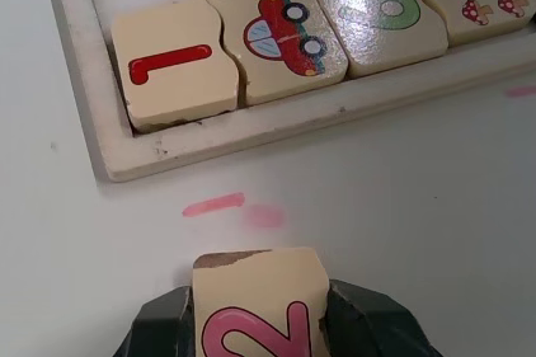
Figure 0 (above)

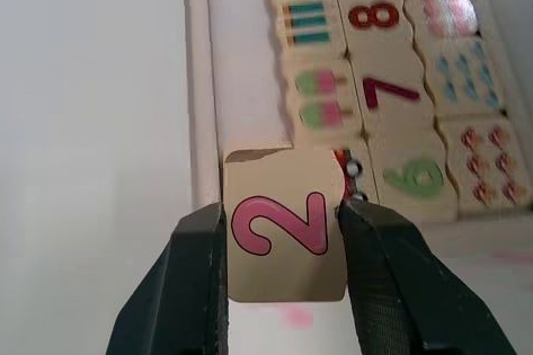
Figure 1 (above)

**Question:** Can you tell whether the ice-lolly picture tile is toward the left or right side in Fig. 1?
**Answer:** Right

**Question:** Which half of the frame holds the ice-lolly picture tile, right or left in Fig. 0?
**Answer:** Left

